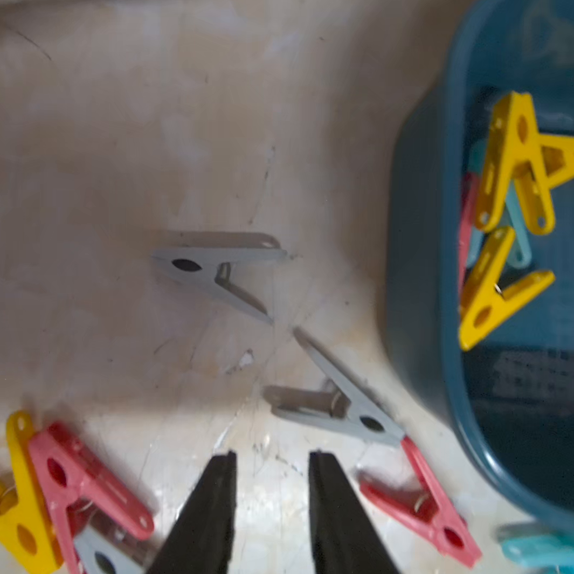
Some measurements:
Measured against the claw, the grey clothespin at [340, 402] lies right.
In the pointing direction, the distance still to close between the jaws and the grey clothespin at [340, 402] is five centimetres.
